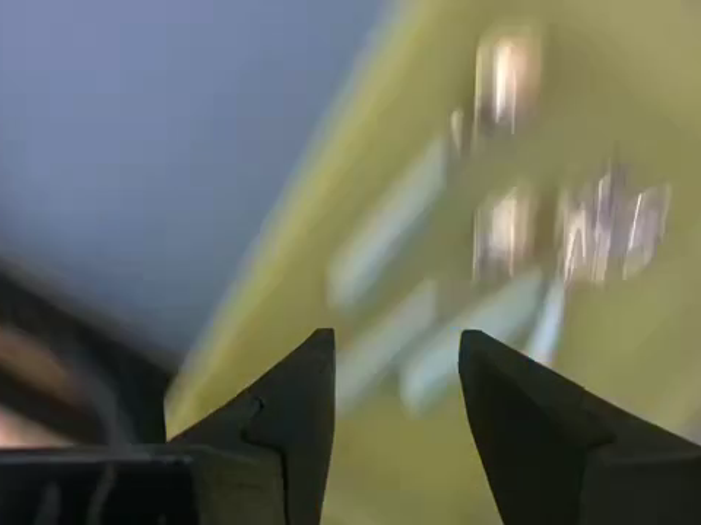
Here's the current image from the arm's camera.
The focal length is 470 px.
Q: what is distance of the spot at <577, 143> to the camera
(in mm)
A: 224mm
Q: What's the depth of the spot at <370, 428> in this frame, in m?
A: 0.285m
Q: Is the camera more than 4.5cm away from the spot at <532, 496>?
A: yes
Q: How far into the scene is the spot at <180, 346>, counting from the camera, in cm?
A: 26.8cm
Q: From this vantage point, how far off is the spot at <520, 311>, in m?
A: 0.254m
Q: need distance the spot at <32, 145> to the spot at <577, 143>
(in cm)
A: 26.6cm
